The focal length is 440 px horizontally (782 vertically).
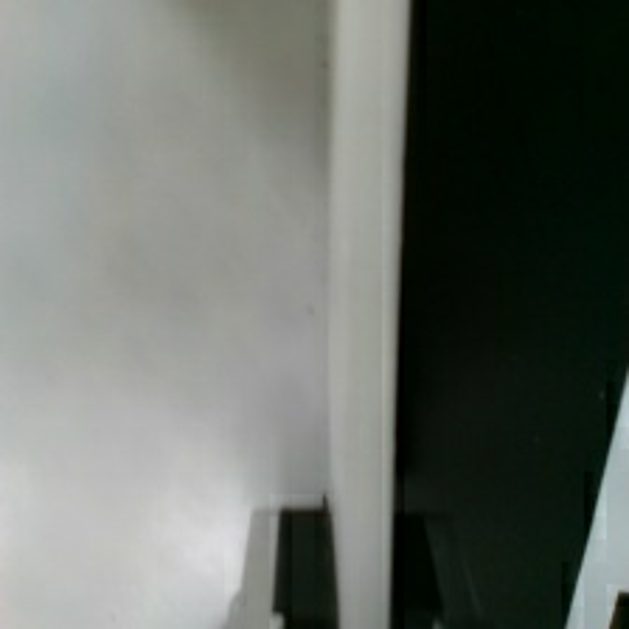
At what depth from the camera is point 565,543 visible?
0.103m

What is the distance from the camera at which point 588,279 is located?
91 millimetres

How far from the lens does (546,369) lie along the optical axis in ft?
0.309

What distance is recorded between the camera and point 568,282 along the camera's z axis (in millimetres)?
91

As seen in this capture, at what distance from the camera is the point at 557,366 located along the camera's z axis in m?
0.094

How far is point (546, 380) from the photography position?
0.095 metres

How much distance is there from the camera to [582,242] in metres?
0.089
